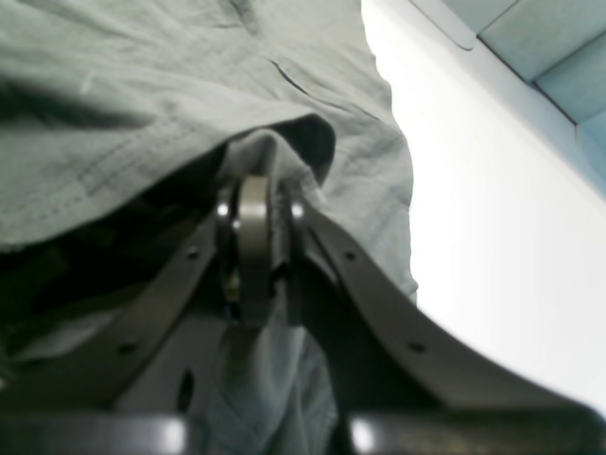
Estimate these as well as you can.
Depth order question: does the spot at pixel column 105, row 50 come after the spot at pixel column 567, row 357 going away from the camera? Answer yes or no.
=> No.
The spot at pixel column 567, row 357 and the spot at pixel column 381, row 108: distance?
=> Approx. 29cm.
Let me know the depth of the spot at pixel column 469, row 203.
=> Approx. 35cm.
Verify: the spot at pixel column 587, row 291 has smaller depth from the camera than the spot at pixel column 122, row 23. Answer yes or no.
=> No.
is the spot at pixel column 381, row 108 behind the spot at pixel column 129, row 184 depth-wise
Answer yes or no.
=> Yes.
